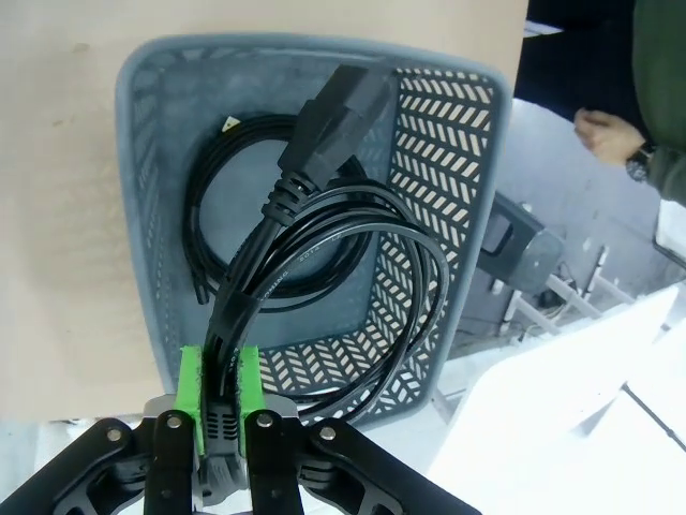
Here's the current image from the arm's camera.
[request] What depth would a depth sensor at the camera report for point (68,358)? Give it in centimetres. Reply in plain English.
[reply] The camera sees point (68,358) at a depth of 31.3 cm.
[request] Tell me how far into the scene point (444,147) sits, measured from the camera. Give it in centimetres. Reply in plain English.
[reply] Seen from the camera, point (444,147) lies at a depth of 28.1 cm.
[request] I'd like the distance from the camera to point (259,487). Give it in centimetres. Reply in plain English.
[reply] The camera depth at point (259,487) is 7.5 cm.
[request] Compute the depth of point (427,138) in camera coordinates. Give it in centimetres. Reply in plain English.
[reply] The camera is separated from point (427,138) by 29.7 cm.
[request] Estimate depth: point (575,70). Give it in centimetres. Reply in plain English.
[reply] The camera sees point (575,70) at a depth of 51.5 cm.
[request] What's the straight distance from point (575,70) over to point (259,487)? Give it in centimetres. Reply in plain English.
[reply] The actual distance between point (575,70) and point (259,487) is close to 71.1 cm.
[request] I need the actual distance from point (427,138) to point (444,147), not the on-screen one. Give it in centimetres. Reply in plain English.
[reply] Taking depth into account, point (427,138) and point (444,147) are 2.2 cm apart.
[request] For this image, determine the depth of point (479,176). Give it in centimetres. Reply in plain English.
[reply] The range from the camera to point (479,176) is 25.4 cm.
